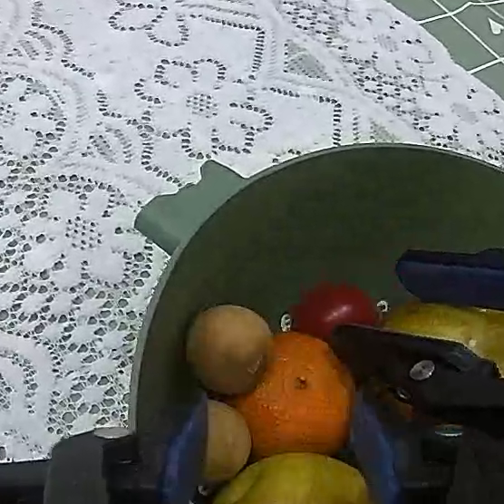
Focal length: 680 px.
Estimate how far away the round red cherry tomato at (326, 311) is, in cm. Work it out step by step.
Physical span ≈ 2.8 cm
Edges: (292, 323), (369, 297)
Span in pixels = √((369 − 292)² + (323 − 297)²) = 81 px
Distance from the camera = focal length × physical span ÷ span in pixels = 680 × 2.8 ÷ 81 = 23.5 cm
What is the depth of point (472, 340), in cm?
21.5
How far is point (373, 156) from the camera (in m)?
0.218
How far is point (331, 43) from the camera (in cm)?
38.2
